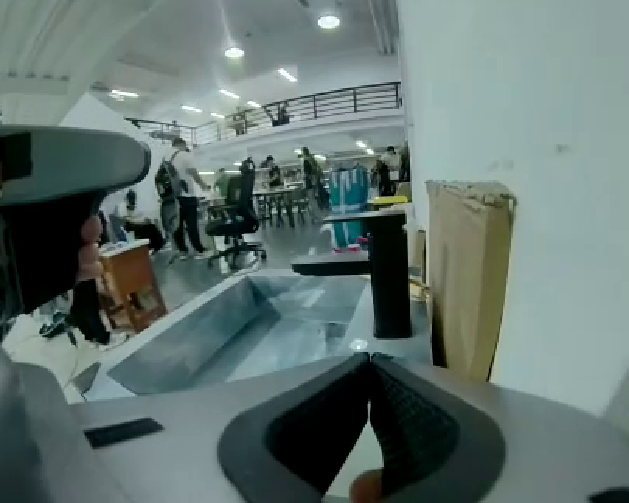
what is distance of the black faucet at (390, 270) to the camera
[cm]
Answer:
27.8 cm
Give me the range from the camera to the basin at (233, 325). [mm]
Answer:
605 mm
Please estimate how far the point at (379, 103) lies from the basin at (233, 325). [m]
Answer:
6.638 m
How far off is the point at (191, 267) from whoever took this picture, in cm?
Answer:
319.9 cm
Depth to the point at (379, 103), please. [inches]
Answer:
213.0 in
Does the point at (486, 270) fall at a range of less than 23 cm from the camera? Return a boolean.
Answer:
true
